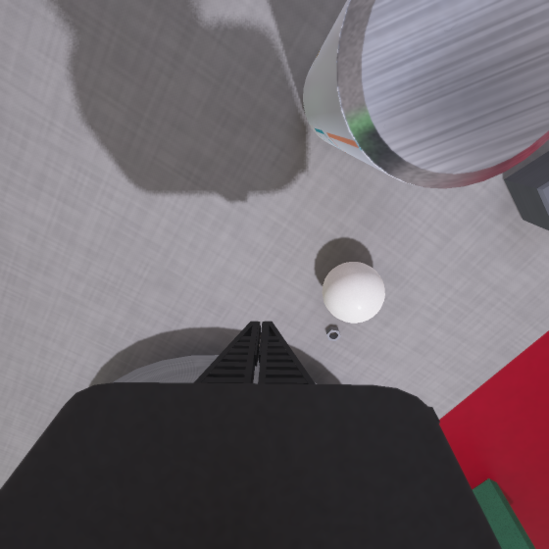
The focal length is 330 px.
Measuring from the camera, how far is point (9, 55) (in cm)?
17.9

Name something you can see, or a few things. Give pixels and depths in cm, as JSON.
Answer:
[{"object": "ball", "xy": [353, 292], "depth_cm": 19.5}, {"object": "nut", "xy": [334, 336], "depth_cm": 25.1}, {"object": "can", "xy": [434, 87], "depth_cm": 6.6}]

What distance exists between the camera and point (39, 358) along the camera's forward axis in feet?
0.885

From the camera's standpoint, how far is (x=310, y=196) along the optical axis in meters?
0.208

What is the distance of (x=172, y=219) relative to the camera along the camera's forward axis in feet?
0.711

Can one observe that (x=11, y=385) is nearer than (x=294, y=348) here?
No

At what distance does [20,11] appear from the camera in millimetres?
171

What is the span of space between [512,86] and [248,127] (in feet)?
0.491

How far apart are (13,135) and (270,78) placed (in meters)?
0.157

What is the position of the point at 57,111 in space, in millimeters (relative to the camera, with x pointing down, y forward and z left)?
(-95, 191, 126)

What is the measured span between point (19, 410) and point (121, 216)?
0.725ft

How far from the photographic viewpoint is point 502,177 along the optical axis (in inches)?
7.92

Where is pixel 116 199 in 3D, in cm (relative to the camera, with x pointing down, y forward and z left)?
(-4.8, 21.2, 10.2)

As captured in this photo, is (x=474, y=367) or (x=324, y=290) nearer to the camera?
(x=324, y=290)

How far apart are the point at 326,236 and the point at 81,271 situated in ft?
0.574

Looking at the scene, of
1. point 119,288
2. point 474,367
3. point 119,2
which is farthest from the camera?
point 474,367

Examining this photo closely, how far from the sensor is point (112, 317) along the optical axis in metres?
0.251

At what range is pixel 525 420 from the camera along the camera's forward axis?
149.4 centimetres
